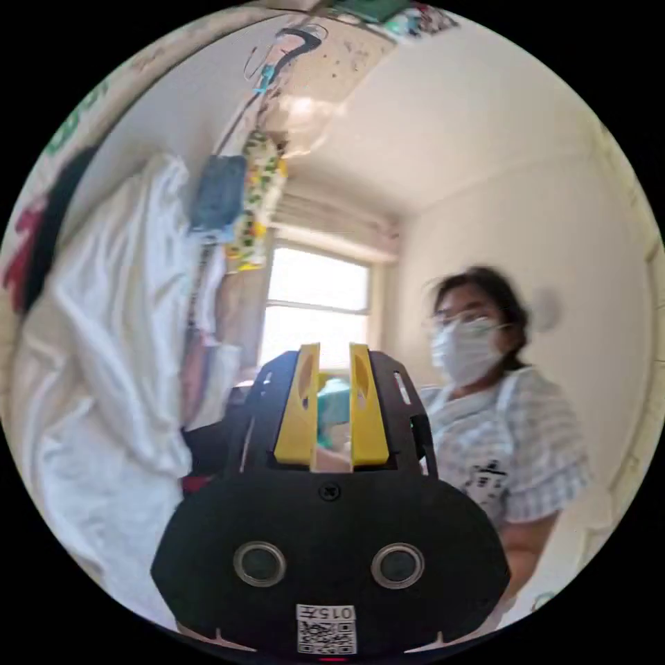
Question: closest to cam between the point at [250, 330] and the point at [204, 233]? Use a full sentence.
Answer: Of the point at [250, 330] and the point at [204, 233], the shallower in depth is the point at [204, 233].

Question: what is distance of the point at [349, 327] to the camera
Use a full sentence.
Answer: The distance between the camera and the point at [349, 327] comes out to 294cm.

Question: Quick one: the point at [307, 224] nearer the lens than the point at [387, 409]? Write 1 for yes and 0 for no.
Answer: 0

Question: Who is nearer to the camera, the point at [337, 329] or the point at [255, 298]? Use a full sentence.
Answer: Between the point at [337, 329] and the point at [255, 298], the one that comes first in depth is the point at [255, 298].

